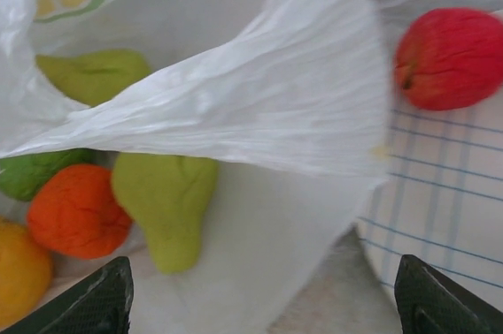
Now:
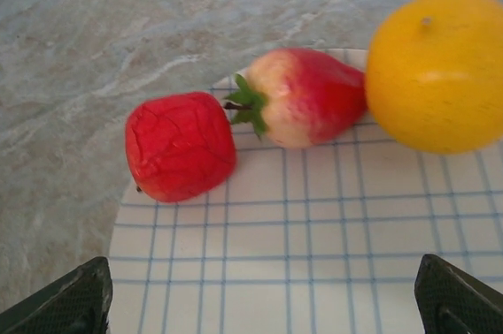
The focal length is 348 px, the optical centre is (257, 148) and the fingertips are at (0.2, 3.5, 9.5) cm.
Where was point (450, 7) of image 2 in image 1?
out of view
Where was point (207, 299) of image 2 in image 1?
[440, 199]
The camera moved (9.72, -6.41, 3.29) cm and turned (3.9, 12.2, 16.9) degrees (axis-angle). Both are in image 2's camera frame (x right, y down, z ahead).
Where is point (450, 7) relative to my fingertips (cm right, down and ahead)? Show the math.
Match in image 1: out of view, so can't triangulate
Depth ≈ 14.9 cm
Right of the camera ≈ 8.4 cm
Down from the camera ≈ -6.2 cm
From the fingertips = (right, down, depth) - fingertips = (8.4, -6.2, 14.9) - (0.2, 3.5, 9.5) = (8.2, -9.7, 5.4) cm
Is that point where the fingertips would close? no
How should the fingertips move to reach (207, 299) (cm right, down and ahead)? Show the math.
Match in image 1: (440, 199)
Lens distortion: small
With the camera's turn undone = (440, 199) rotated by (-3.9, -12.2, -16.9) degrees = (365, 177)
Parallax in x = 365 - 207 = 158 px
Pixels from centre = 365 - 257 = 108 px
Depth = (focal length × move right - pixels from centre × move ahead) / parallax = (348 × 9.72 - 108 × 3.29) / 158 = (3382.56 - 355.32) / 158 = 3027.24 / 158 = 19.2 cm
Right of the camera = (x - centre x) × depth / focal length = (207 - 257) × 19.2 / 348 = -2.8 cm
Down from the camera = (y - centre y) × depth / focal length = (299 - 148) × 19.2 / 348 = 8.3 cm
From the fingertips = (right, down, depth) - fingertips = (-2.8, 8.3, 19.2) - (0.2, 3.5, 9.5) = (-3.0, 4.8, 9.7) cm
Is that point where the fingertips would close? no
